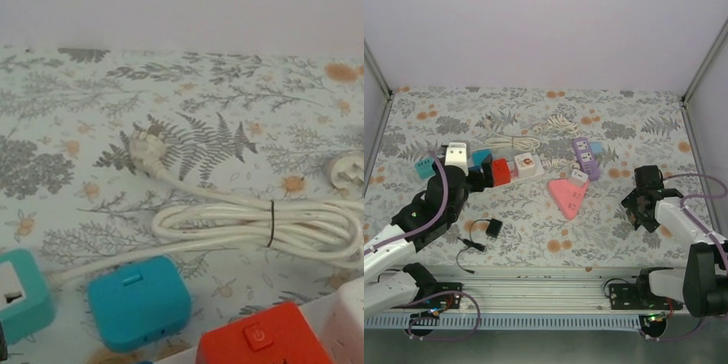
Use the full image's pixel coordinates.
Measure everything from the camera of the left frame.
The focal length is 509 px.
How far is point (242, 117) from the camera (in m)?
0.54
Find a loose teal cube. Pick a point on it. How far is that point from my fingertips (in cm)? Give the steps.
Where the fingertips would meet: pixel (236, 331), depth ≈ 9.5 cm
Loose teal cube: pixel (138, 301), depth ≈ 34.9 cm
Forward = object depth - fingertip depth = 34.9 - 9.5 = 25.4 cm
Right of the fingertips ≈ -6.3 cm
Down from the fingertips ≈ 7.1 cm
Distance = √(forward² + right² + down²) = √(25.4² + (-6.3)² + 7.1²) = 27.1 cm
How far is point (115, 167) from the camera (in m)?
0.46
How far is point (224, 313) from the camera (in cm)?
36.8
